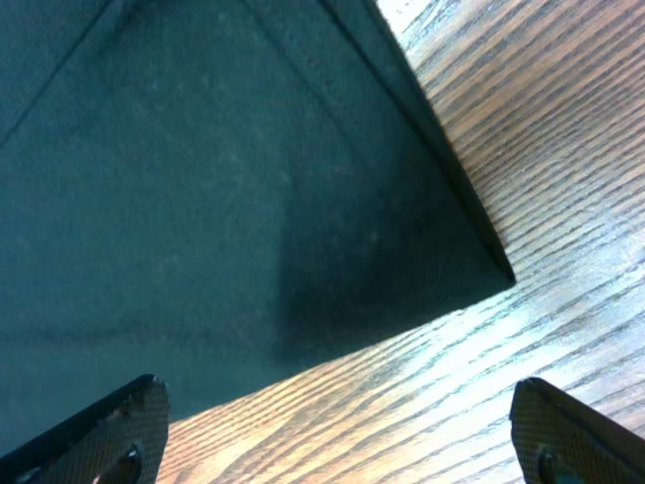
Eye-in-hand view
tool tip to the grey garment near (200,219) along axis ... 7.4 centimeters
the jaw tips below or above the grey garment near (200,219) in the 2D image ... below
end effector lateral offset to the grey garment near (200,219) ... 5.0 centimeters to the left
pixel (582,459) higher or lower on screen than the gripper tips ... lower
